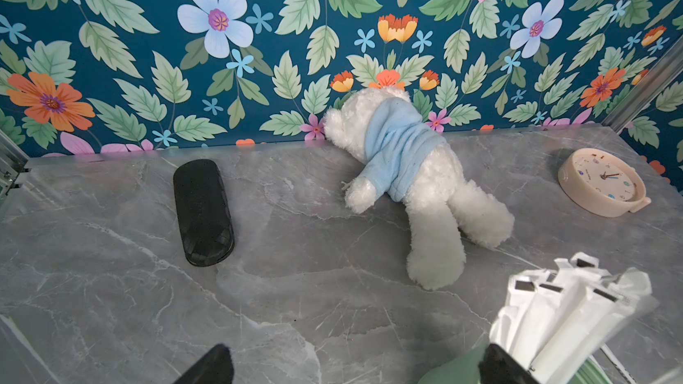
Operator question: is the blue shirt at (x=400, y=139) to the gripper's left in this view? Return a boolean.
False
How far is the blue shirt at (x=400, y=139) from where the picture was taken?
37.6 cm
